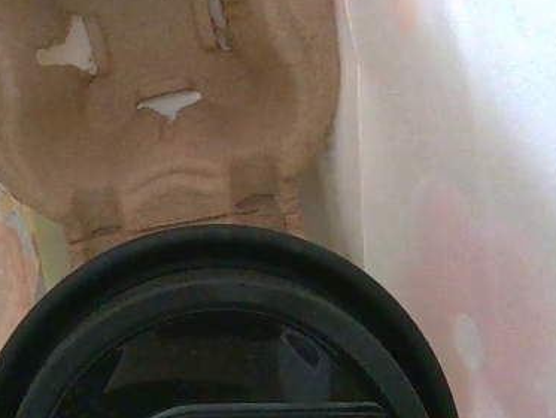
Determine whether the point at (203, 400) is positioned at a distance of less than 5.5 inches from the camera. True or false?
true
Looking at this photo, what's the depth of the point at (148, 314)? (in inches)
3.4 inches
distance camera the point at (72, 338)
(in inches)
3.3 inches
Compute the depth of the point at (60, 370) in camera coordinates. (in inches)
3.2 inches
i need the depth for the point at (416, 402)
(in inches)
3.5 inches
